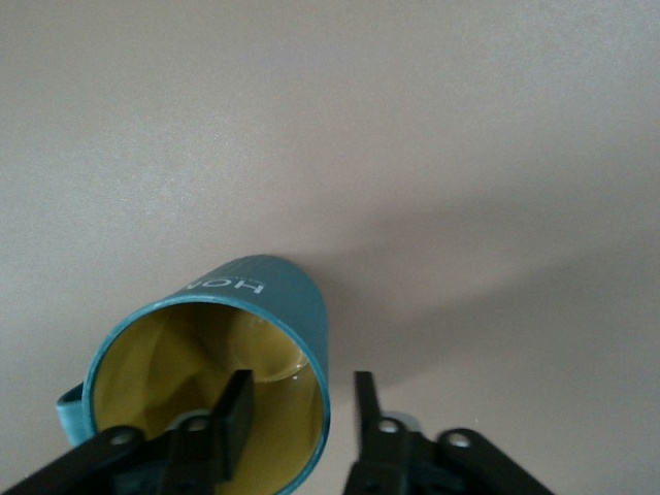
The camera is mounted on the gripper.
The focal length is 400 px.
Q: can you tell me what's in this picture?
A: a blue mug with a yellow inside sits on a plain pale surface, with two black gripper fingers at the bottom edge, one of them over the mug's opening.
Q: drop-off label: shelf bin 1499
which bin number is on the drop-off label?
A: bin 1499
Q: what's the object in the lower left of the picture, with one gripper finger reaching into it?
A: it's a mug.
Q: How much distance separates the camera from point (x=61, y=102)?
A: 0.211 m
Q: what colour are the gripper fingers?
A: they're black.
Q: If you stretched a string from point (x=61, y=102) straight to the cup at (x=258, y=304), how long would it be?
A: 0.169 m
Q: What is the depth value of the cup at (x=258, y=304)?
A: 0.141 m
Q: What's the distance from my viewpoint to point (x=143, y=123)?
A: 0.212 m
